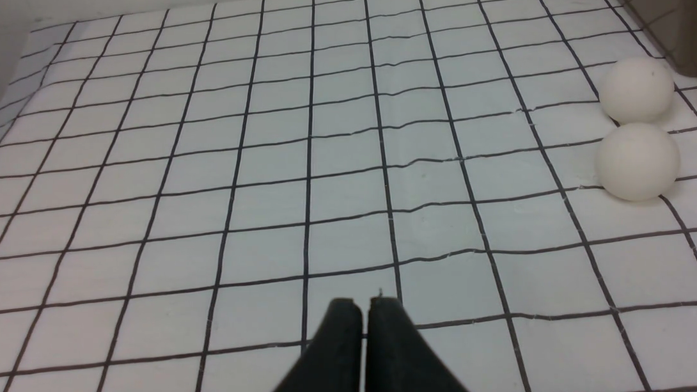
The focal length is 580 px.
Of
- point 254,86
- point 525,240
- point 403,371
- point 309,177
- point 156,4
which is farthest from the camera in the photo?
point 156,4

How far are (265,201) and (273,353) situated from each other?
99 mm

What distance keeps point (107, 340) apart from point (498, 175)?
213mm

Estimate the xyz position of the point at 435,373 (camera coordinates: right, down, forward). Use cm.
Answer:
(1.3, 2.6, 8.5)

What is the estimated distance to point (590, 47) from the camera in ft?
1.285

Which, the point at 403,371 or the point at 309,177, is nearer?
the point at 403,371

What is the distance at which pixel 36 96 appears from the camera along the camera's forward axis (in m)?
0.442

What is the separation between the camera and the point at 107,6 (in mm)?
520

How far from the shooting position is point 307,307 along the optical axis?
0.268 meters

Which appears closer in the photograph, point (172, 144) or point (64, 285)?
point (64, 285)

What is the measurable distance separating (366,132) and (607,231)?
0.151 meters

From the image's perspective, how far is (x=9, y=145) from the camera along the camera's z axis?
399mm

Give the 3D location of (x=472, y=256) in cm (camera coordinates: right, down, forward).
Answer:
(5.9, 2.9, 27.5)

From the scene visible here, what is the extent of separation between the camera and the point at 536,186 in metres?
0.303

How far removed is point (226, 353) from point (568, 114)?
236mm

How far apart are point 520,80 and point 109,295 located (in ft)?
0.906

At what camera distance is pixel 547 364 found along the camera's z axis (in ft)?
0.758

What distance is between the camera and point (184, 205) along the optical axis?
1.085 ft

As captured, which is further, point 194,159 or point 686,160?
point 194,159

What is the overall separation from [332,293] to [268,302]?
3.1cm

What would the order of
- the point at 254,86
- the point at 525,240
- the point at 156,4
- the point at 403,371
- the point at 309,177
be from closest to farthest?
the point at 403,371
the point at 525,240
the point at 309,177
the point at 254,86
the point at 156,4

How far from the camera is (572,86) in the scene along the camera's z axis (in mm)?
363

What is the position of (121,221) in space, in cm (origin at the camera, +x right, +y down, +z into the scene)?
(-12.8, 1.4, 32.7)
